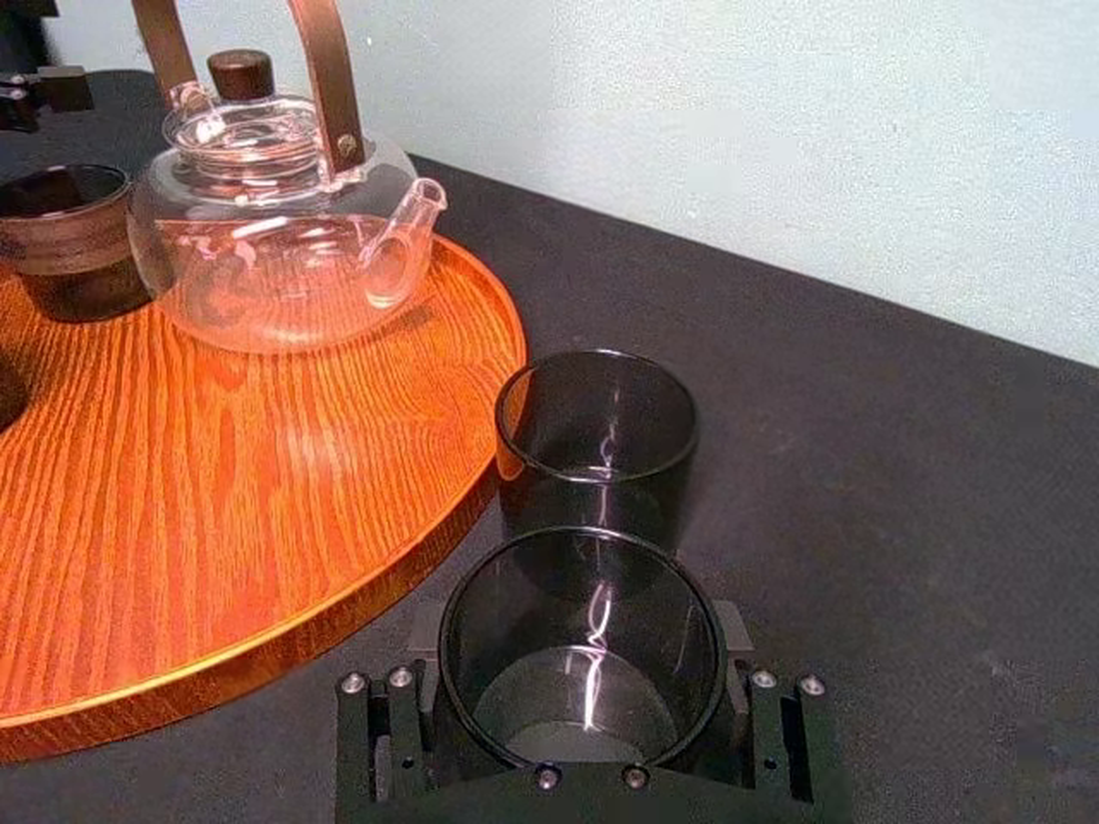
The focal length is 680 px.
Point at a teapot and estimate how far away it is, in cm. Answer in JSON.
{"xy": [280, 224], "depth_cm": 29.0}
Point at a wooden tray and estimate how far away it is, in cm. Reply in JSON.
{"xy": [215, 510], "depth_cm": 25.5}
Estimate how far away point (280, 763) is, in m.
0.187
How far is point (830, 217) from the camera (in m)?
0.380
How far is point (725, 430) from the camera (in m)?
0.293
